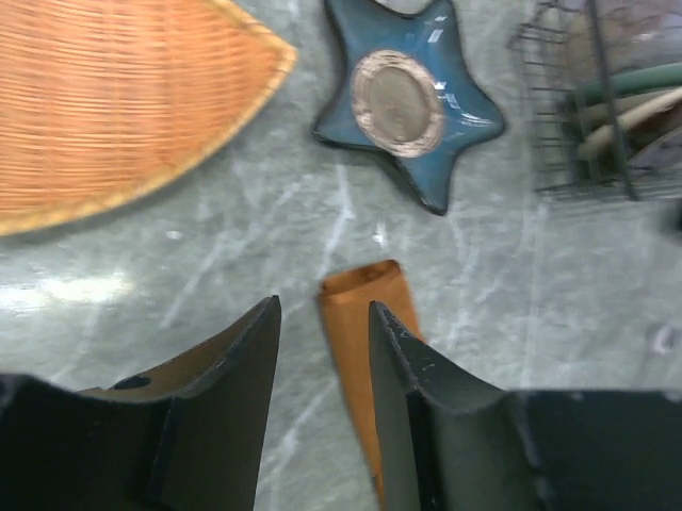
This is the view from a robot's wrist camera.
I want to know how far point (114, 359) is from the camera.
10.9 inches.

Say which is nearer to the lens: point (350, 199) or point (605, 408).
Point (605, 408).

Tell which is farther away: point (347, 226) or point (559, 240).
Point (559, 240).

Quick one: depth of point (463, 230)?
16.9 inches.

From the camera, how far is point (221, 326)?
12.2 inches.

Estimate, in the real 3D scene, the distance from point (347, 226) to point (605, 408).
13.3 inches.

